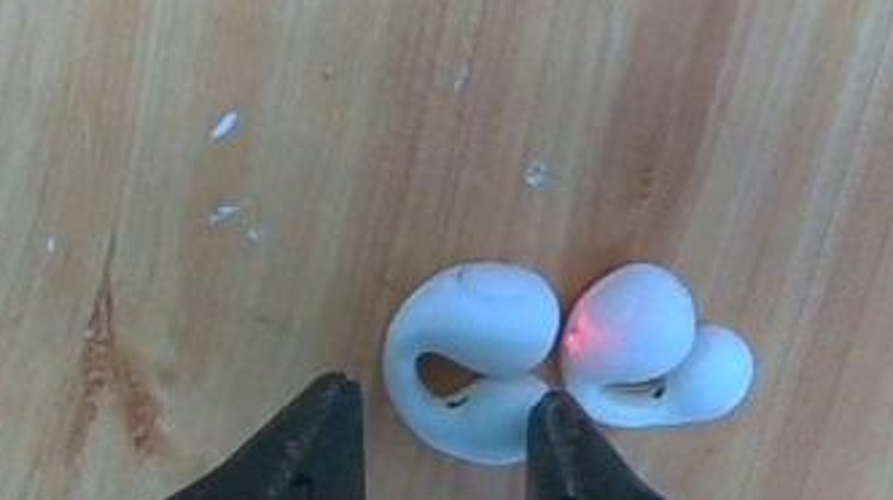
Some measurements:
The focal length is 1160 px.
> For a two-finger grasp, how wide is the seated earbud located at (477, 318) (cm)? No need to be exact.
It's about 2 centimeters across.
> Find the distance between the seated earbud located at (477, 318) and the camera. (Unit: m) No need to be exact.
I'd say 0.15 meters.
